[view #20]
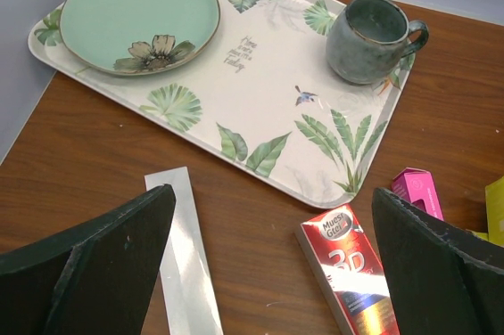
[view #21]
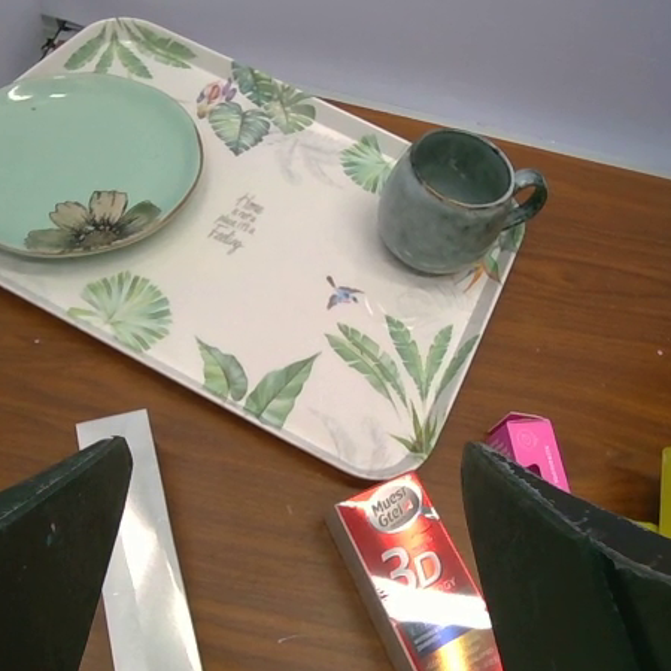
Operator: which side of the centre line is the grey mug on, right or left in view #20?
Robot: right
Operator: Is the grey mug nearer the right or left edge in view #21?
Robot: right
